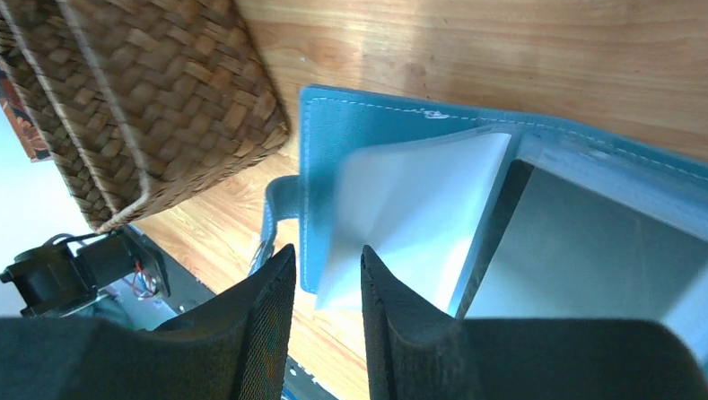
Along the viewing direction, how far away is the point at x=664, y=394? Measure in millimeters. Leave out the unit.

30

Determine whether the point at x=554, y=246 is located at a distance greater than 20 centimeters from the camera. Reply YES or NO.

NO

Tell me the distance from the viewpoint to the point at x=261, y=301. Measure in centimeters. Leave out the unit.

8.9

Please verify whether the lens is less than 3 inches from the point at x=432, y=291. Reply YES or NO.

NO

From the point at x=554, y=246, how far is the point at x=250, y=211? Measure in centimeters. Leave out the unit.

21.2

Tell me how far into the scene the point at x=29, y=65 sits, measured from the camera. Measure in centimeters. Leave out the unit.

29.0

